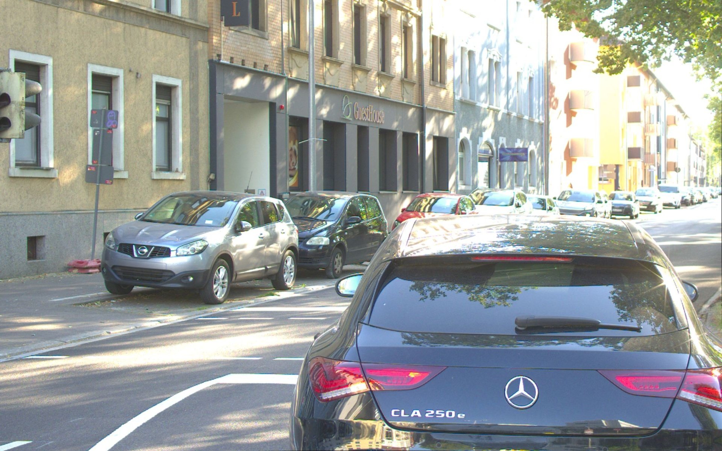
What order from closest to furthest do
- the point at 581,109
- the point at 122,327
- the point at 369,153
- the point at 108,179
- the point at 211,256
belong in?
1. the point at 122,327
2. the point at 211,256
3. the point at 108,179
4. the point at 369,153
5. the point at 581,109

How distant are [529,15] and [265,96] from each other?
33062mm

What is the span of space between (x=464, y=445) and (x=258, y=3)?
83.2 feet

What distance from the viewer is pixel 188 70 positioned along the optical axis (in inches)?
1081

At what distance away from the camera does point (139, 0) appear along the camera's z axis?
25463mm

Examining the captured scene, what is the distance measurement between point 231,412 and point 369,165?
99.5 feet

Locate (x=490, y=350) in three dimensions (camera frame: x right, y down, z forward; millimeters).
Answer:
(457, 448, 4481)

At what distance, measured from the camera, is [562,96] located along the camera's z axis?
6874 centimetres

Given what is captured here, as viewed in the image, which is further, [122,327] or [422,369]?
[122,327]

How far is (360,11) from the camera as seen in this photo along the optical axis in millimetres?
37838

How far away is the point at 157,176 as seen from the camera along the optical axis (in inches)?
1029

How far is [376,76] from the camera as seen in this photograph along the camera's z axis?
39.2 m

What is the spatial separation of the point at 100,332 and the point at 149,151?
1096 centimetres

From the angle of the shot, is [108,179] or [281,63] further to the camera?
[281,63]

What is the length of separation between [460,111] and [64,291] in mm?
30078

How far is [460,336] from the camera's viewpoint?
179 inches

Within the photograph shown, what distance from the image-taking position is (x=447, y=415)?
434 cm

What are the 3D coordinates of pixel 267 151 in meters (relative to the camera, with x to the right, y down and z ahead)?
(-2.27, -1.73, 32.23)

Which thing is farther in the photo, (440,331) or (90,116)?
(90,116)

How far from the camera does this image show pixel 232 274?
61.6 ft

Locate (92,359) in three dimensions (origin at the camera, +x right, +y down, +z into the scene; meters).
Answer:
(-2.65, 1.37, 12.82)

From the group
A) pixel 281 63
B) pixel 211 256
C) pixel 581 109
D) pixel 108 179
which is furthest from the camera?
pixel 581 109

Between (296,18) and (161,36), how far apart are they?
7.32 meters
